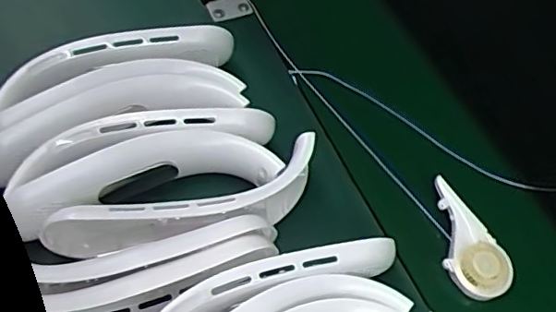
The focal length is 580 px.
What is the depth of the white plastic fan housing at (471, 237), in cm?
43.4
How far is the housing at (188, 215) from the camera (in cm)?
41.1
